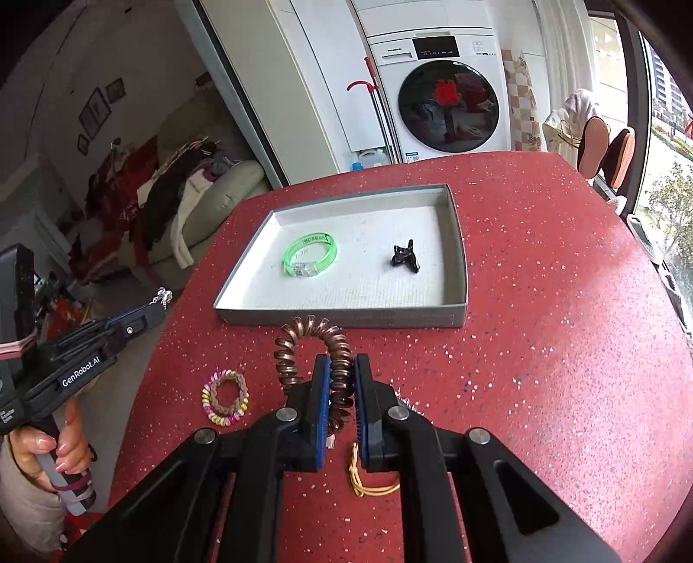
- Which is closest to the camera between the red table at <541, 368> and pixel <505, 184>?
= red table at <541, 368>
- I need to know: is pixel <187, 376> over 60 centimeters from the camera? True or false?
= False.
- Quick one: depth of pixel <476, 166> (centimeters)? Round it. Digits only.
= 40
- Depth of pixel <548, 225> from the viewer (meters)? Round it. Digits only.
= 0.27
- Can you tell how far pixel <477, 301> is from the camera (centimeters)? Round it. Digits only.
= 24
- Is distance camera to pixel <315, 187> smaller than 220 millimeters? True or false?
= False.
